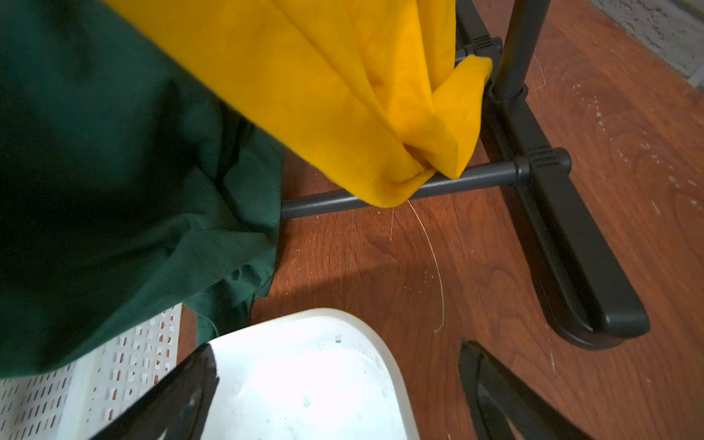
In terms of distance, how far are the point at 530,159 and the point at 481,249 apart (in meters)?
0.075

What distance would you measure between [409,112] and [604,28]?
13.06 inches

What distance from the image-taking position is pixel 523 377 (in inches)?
6.36

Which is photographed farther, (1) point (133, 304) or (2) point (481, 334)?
(2) point (481, 334)

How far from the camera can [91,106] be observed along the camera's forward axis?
14.2 centimetres

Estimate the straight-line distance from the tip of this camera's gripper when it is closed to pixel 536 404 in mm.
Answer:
60

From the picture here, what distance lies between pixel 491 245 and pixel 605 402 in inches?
4.10

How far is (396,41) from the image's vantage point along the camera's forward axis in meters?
0.114

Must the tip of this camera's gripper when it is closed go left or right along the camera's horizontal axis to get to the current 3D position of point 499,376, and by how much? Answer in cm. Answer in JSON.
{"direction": "right", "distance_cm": 5.1}

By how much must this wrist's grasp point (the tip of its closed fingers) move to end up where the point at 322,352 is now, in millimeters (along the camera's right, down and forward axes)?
(-14, 51, 101)

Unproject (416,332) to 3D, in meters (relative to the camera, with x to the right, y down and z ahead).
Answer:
(0.060, 0.084, 0.191)

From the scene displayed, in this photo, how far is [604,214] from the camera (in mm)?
191

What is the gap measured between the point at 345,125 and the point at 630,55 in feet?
1.196

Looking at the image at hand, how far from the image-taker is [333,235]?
9.90 inches

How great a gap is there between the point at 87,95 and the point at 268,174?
0.134 meters

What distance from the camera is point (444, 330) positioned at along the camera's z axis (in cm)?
18.6

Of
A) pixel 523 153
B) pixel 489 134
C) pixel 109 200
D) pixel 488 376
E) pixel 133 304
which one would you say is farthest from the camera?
pixel 489 134

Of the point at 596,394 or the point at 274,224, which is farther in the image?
the point at 274,224

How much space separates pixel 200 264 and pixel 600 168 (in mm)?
327

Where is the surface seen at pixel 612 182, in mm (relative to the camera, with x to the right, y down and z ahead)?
(221, -25, 200)

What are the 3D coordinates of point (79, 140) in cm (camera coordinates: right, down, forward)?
(-15.2, -4.1, 14.4)

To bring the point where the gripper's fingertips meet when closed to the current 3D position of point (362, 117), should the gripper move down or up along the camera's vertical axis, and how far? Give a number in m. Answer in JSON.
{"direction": "up", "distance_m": 0.081}

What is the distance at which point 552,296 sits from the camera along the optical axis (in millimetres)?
165

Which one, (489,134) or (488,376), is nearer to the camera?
(488,376)

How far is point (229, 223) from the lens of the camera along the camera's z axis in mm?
224

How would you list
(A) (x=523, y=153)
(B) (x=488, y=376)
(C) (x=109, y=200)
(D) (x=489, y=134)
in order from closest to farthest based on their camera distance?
(B) (x=488, y=376) → (C) (x=109, y=200) → (A) (x=523, y=153) → (D) (x=489, y=134)

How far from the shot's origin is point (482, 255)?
0.203 meters
